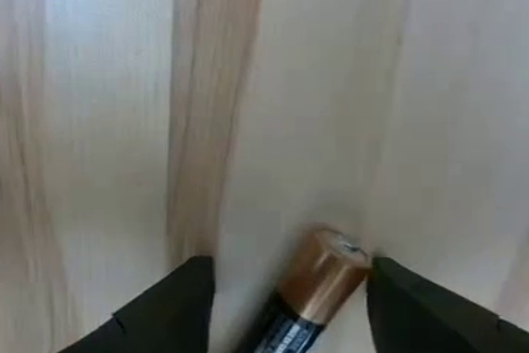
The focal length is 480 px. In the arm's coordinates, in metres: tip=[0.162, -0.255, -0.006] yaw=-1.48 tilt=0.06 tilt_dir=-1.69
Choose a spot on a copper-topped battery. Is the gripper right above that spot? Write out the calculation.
Copper-topped battery: pixel (288, 327)
Spot straight below the gripper: (282, 280)
Offset right in the picture ≈ 0.000 m
Offset up in the picture ≈ -0.006 m
Picture right, in the arm's axes = (cos(yaw), sin(yaw)) = (cos(-1.48), sin(-1.48)) = (0.091, -0.996)
Picture up, in the arm's axes = (-sin(yaw), cos(yaw)) = (0.996, 0.091)
Move = offset right · picture right + offset up · picture up = 0.000 · (0.091, -0.996) + (-0.006) · (0.996, 0.091) = (-0.006, -0.001) m
Target = tip + move = (0.162, -0.255) + (-0.006, -0.001) = (0.156, -0.256) m
Distance to move = √((-0.006)² + (-0.001)²) = 0.006 m
Lined up (within 0.02 m)? 0.006 < 0.02, so yes
